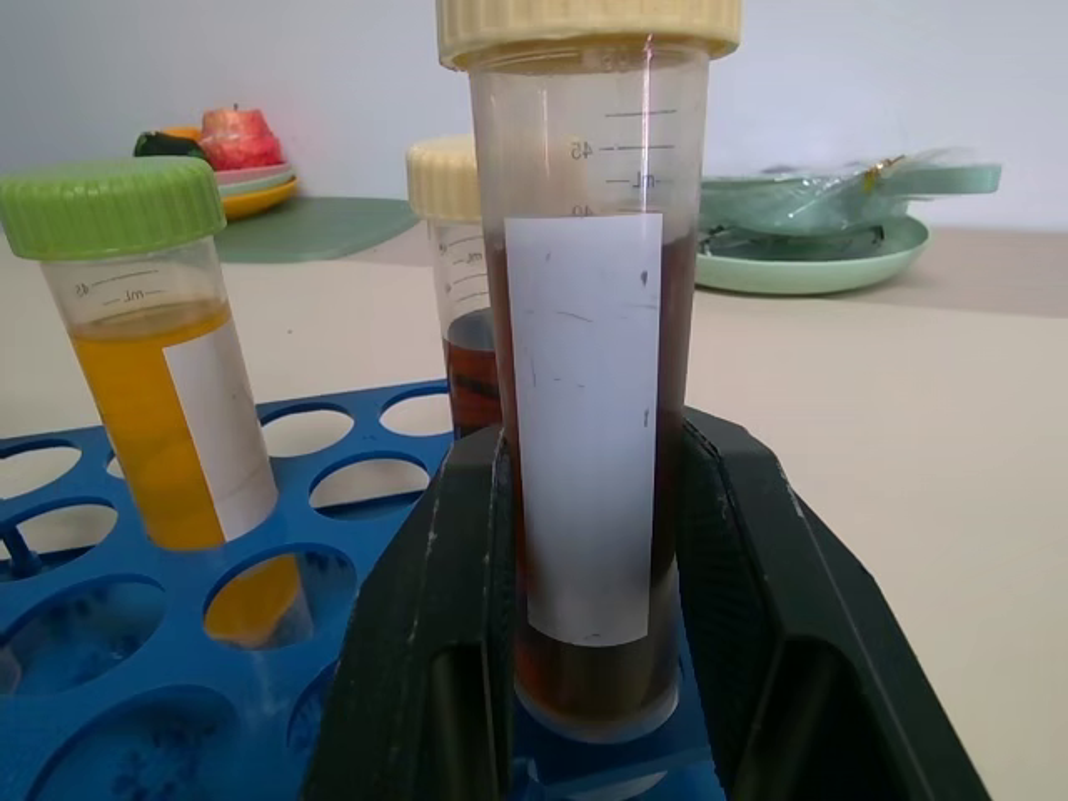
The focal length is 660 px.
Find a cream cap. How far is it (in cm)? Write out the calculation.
Position in the image: (473, 25)
Edge pixels: (439, 35), (740, 35)
Apparent size = 740 - 439 = 301 px
Real size ≈ 3.2 cm
Depth = focal length * real size / apparent size = 660 * 3.2 / 301 = 7.0 cm
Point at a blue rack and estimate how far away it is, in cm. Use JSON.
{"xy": [124, 705], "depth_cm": 10.2}
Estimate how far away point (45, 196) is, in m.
0.104
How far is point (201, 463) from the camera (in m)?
0.128
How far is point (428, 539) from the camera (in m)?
0.068
